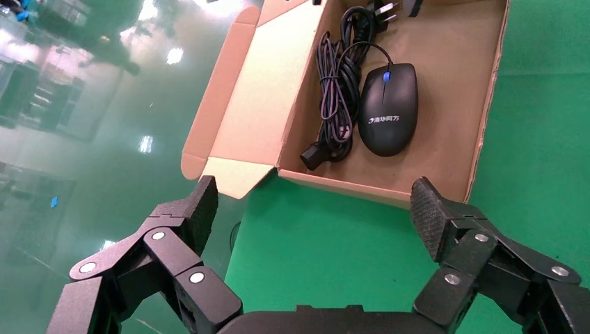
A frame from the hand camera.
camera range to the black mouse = 11.7 in
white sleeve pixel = No white sleeve in this image
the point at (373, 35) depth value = 14.0 in
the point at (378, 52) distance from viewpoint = 14.0 in
